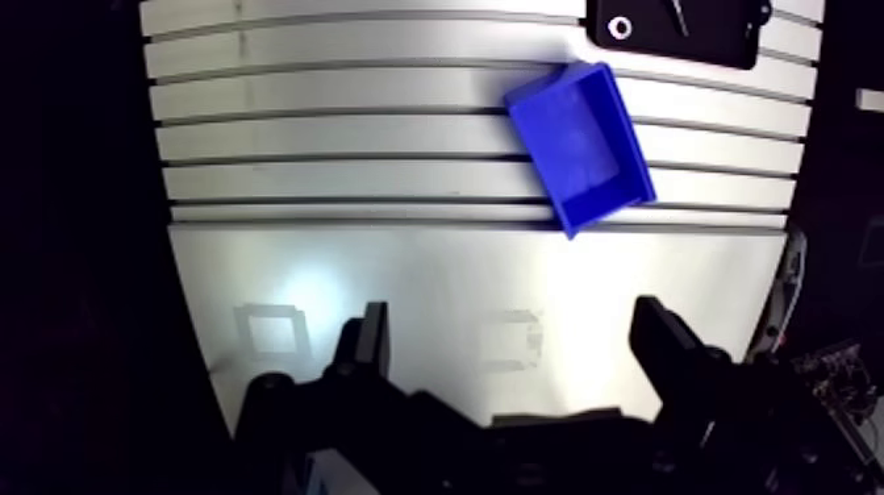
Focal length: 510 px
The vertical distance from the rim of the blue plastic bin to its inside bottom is 72 millimetres.
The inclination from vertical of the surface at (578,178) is 88°.
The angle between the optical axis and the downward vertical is 25°.
